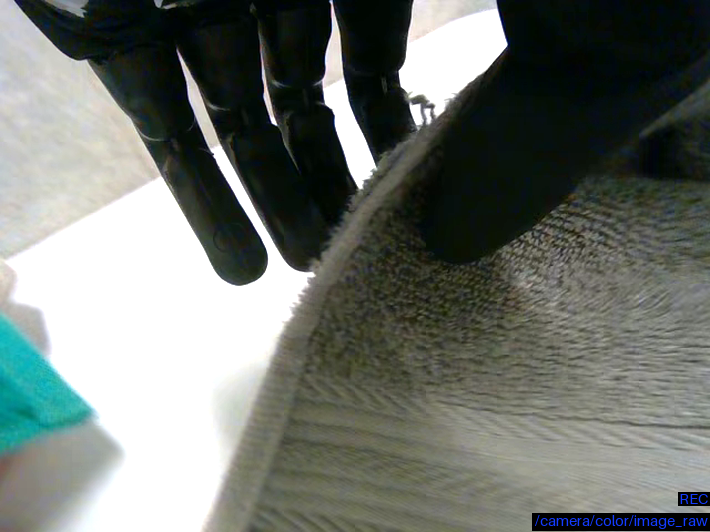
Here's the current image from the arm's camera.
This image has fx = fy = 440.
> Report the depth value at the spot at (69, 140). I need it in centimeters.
50.9
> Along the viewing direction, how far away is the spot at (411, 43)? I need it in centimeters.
78.2
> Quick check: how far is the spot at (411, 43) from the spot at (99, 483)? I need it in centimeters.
81.4
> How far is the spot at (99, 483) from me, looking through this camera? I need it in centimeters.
16.3
